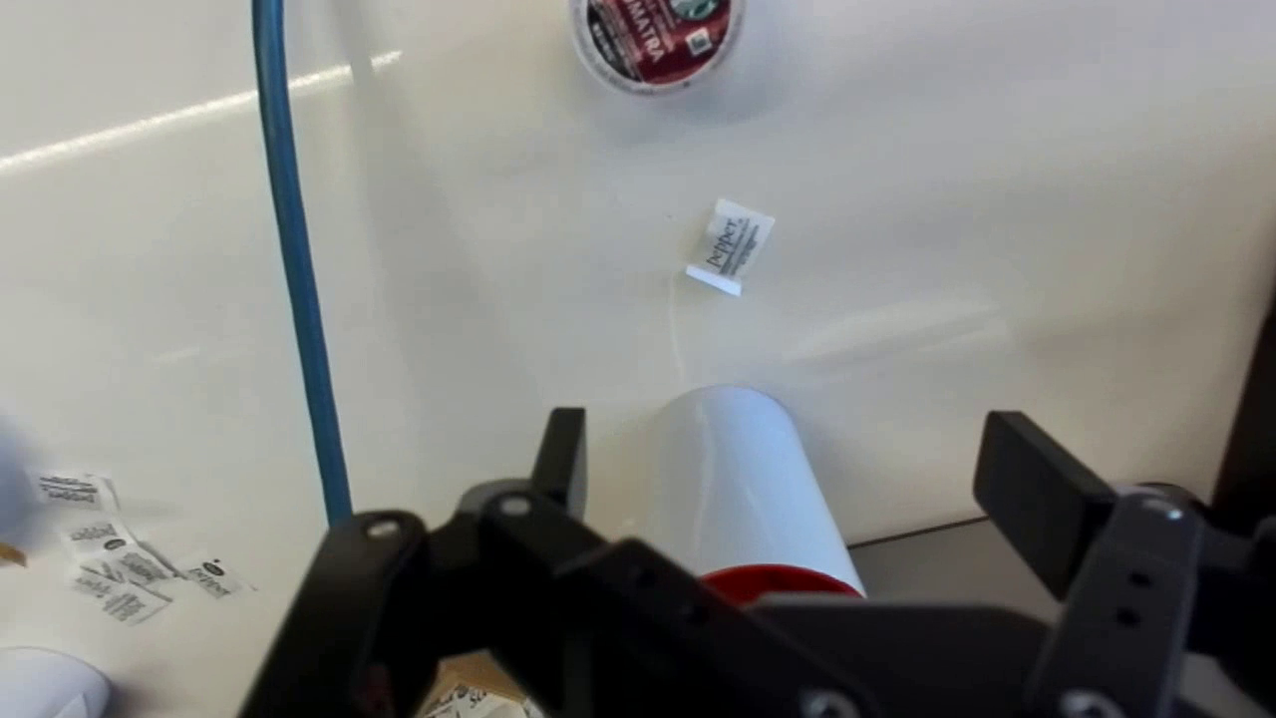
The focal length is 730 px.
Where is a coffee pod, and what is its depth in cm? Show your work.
Location: (657, 34)
Edges: (580, 47), (728, 47)
Size in the image = 728 - 580 = 148 px
True size ≈ 4.2 cm
Depth = focal length · true size / size in the image = 730 · 4.2 / 148 = 20.7 cm
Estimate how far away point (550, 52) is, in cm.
25.4
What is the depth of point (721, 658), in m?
0.07
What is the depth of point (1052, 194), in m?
0.29
